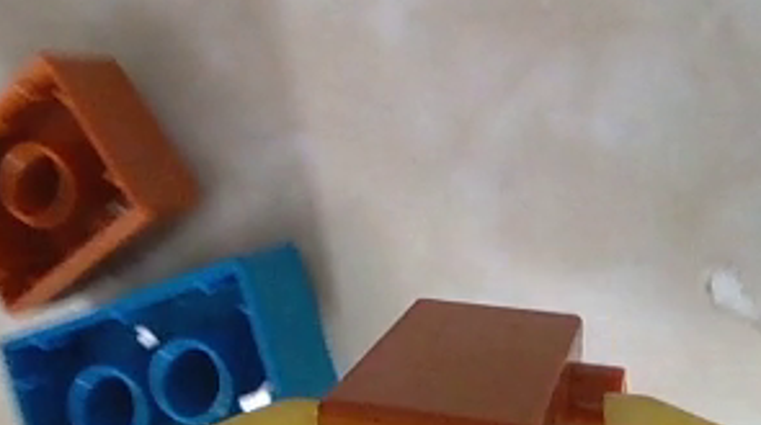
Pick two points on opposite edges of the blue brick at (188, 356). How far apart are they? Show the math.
Real size ≈ 5.1 cm
Edges: (22, 412), (318, 313)
Size in the image = √((318 − 22)² + (412 − 313)²) = 312 px
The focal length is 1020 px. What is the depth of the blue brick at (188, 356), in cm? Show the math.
Depth = focal length × real size ÷ size in the image = 1020 × 5.1 ÷ 312 = 16.7 cm
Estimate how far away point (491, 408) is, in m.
0.080
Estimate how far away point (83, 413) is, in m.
0.162
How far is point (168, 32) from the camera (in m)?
0.184
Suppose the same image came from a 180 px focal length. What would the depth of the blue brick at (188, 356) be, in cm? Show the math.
Depth = focal length × real size ÷ size in the image = 180 × 5.1 ÷ 312 = 2.9 cm
